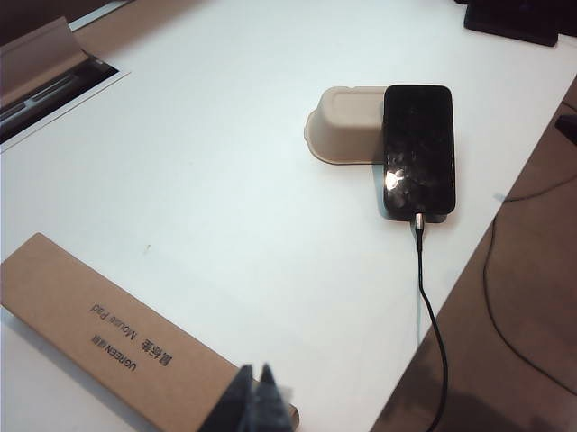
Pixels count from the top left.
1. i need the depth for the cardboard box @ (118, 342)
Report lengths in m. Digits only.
0.332
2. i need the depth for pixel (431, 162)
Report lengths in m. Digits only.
0.479
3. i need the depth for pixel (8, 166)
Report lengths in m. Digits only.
0.515
